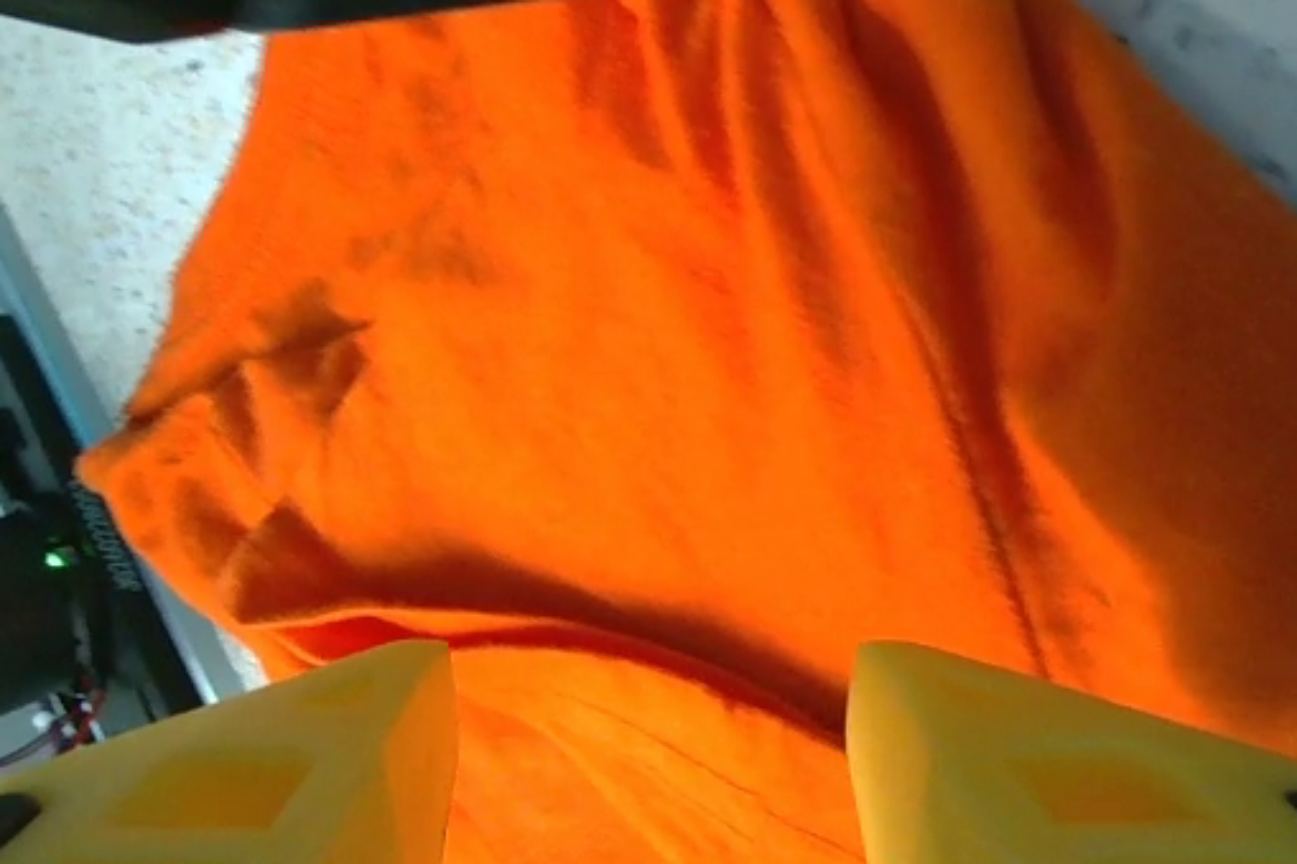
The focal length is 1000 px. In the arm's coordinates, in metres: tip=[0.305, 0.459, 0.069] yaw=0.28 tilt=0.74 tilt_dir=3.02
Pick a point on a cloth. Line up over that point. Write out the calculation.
Cloth: at (673, 342)
Spot straight below the gripper: (872, 537)
Error right in the image ≈ -0.031 m
Error up in the image ≈ 0.021 m
Image right, in the arm's axes = (cos(yaw), sin(yaw)) = (cos(0.28), sin(0.28)) = (0.961, 0.276)
Image up, in the arm's axes = (-sin(yaw), cos(yaw)) = (-0.276, 0.961)
Move = error right × image right + error up × image up = -0.031 × (0.961, 0.276) + 0.021 × (-0.276, 0.961) = (-0.036, 0.012) m
New position = tip + move = (0.305, 0.459) + (-0.036, 0.012) = (0.269, 0.471) m
Distance to move = √((-0.036)² + 0.012²) = 0.038 m
Lined up before moving (within 0.02 m)? 0.038 ≥ 0.02, so no
